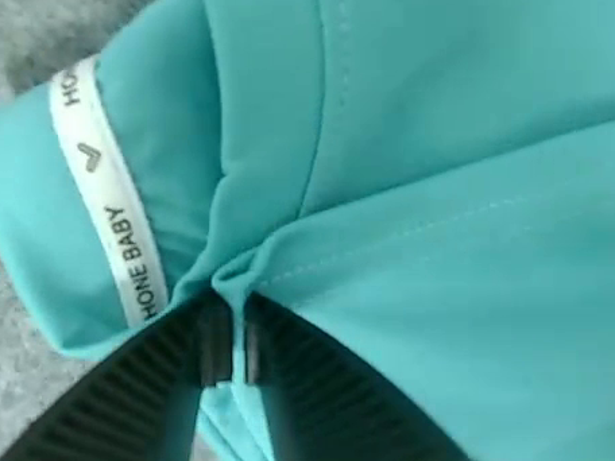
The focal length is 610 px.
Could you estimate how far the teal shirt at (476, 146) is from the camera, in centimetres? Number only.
13.1
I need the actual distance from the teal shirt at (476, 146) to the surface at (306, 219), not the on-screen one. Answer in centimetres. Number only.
4.0
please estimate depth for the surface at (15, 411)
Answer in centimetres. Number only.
16.7
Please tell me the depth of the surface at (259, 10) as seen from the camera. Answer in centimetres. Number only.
10.9
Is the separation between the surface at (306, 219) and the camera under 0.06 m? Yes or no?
No
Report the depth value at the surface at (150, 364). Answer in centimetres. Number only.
10.4
